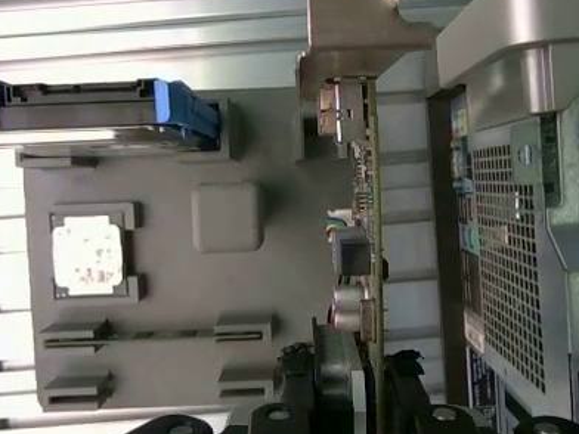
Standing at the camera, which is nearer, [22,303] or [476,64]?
[476,64]

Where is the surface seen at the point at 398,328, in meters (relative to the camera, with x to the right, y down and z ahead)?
(0.074, 0.076, 0.394)

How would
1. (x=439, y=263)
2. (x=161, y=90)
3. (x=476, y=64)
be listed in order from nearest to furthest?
(x=161, y=90) < (x=476, y=64) < (x=439, y=263)

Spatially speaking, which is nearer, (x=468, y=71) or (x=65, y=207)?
(x=468, y=71)

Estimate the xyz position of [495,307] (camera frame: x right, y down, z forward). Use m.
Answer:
(0.111, 0.049, 0.310)

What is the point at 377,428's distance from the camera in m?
0.14

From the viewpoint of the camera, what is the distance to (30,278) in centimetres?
39.2

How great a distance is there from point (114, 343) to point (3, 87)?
0.615 feet

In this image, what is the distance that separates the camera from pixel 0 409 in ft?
1.34

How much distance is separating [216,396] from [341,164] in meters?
0.17

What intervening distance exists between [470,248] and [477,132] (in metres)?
0.07

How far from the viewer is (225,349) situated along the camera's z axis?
0.39 meters

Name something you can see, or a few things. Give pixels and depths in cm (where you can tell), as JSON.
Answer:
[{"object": "gpu", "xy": [362, 205]}, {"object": "hooked metal bracket", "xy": [356, 24], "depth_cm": 12.0}]

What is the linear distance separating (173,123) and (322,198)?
0.561ft

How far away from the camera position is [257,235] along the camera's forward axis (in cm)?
24.7

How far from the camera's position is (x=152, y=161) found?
15.16 inches

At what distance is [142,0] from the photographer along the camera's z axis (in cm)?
38.6

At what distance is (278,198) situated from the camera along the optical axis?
386mm
